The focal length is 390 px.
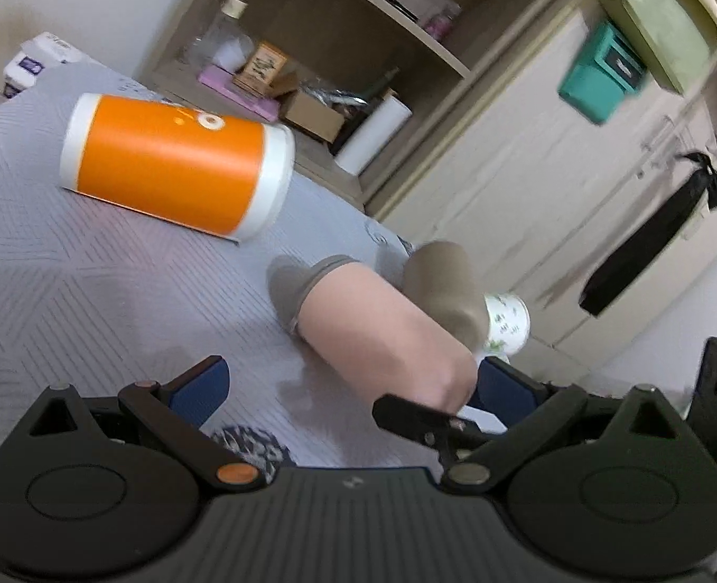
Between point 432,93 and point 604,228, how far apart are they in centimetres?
50.3

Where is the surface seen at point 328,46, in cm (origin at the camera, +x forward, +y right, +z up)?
(76.3, -6.5, 54.7)

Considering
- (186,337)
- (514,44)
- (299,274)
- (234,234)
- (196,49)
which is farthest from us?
(196,49)

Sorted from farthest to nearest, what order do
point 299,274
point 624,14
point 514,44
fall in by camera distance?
point 514,44 → point 624,14 → point 299,274

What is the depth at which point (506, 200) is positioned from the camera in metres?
0.710

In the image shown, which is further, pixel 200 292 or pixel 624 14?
pixel 624 14

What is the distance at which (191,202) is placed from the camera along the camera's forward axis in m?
0.209

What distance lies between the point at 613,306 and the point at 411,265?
99.1 centimetres

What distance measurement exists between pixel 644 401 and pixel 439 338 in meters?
0.137

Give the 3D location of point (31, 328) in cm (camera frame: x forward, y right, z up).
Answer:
(13.0, -14.5, -1.9)

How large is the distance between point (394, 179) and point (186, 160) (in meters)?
0.561

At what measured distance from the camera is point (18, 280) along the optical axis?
0.444 ft

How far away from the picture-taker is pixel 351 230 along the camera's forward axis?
40.6 cm

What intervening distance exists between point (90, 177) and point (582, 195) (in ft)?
2.733

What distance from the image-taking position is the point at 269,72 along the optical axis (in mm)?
705

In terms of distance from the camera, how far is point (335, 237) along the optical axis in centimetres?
37.3

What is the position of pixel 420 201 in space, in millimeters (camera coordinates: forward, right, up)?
(693, 113, 162)

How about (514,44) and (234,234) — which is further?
(514,44)

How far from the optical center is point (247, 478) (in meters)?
0.061

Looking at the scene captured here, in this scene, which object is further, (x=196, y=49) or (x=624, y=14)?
(x=196, y=49)

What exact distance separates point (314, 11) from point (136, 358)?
0.835 m

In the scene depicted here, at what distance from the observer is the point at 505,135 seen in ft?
2.020

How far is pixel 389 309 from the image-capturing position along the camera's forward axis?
21.4 centimetres
